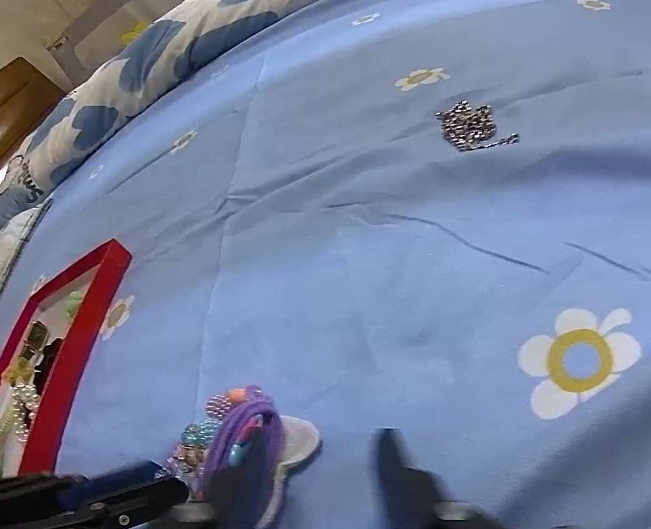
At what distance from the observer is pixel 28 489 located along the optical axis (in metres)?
0.12

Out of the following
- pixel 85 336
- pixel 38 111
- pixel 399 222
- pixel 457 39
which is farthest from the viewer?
pixel 38 111

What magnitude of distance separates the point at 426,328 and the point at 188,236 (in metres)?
0.23

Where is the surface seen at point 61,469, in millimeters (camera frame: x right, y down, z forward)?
(-192, 137, 204)

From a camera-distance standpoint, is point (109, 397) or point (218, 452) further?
point (109, 397)

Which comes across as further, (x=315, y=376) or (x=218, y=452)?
(x=315, y=376)

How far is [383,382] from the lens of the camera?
149 mm

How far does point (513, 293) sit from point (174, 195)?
350 millimetres

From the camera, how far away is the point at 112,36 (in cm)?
135.5

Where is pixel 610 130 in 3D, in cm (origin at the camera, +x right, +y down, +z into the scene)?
(17.7, -9.5, 18.7)

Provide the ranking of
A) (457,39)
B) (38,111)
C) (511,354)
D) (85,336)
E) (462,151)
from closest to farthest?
(511,354)
(462,151)
(85,336)
(457,39)
(38,111)

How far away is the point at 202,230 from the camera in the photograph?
310mm

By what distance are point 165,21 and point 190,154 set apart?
0.67 meters

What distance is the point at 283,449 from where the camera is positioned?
0.466 feet

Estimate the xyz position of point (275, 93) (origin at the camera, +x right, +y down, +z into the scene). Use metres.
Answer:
(-0.059, -0.215, 0.450)

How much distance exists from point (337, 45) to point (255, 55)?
24.6cm

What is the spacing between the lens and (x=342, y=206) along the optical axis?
0.800 ft

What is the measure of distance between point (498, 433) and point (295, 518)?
81mm

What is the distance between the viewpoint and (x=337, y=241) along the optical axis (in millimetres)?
223

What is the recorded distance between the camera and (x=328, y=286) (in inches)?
7.92

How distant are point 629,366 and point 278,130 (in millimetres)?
348

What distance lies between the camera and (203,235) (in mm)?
304

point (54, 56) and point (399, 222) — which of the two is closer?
point (399, 222)
